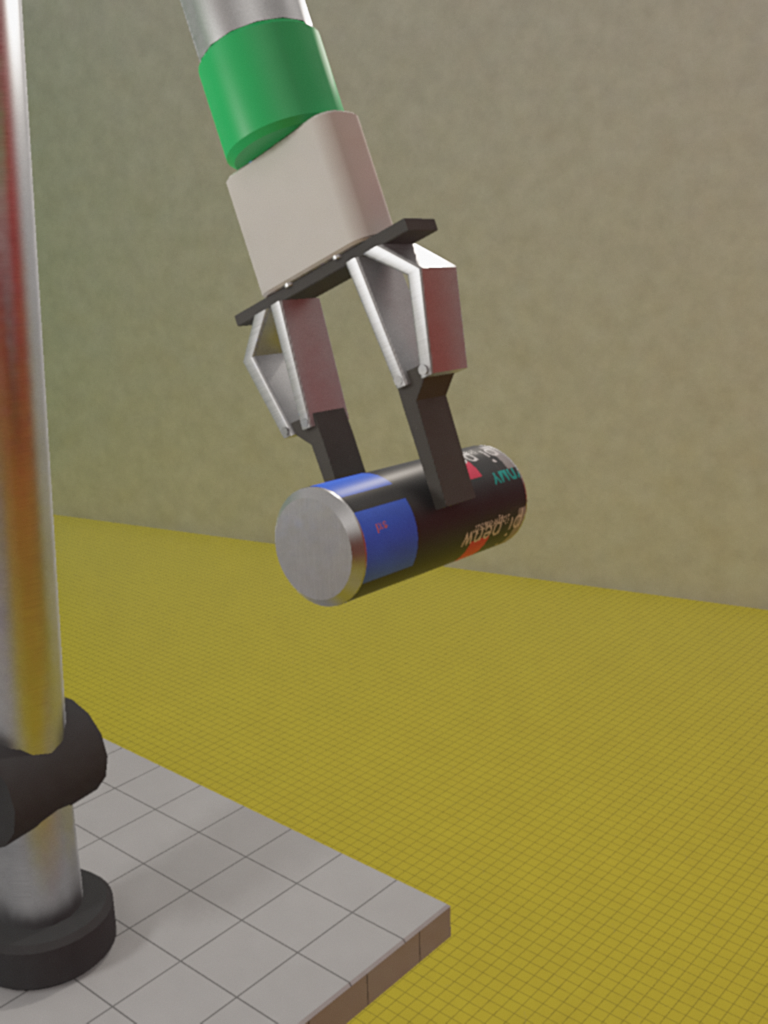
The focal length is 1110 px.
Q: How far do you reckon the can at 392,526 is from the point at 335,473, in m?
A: I get 0.071 m.
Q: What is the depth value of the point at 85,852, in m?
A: 0.888 m from the camera.
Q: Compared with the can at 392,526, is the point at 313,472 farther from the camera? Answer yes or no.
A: yes
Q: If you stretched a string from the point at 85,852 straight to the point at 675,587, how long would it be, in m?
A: My estimate is 3.199 m.
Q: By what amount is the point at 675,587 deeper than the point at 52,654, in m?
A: I'd say 3.131 m.
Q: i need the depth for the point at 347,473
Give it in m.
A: Its depth is about 0.544 m.
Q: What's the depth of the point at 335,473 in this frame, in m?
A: 0.538 m, roughly.
